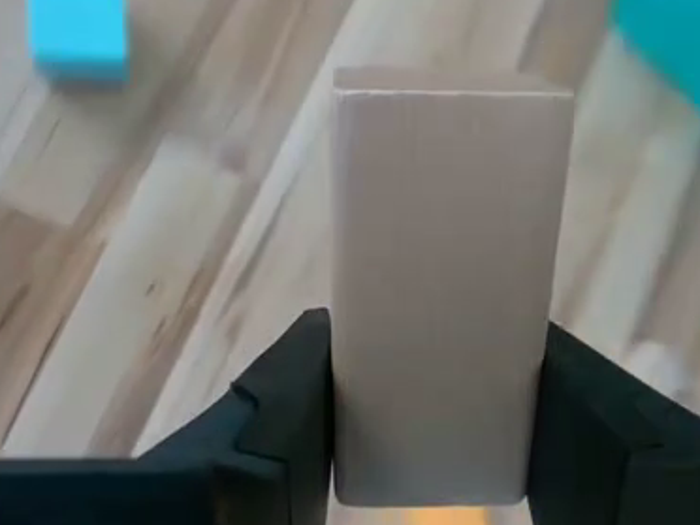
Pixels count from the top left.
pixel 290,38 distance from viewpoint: 26 centimeters
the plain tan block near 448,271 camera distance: 8 centimeters
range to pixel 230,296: 26 centimeters
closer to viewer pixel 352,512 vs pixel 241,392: pixel 241,392
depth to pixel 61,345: 24 centimeters
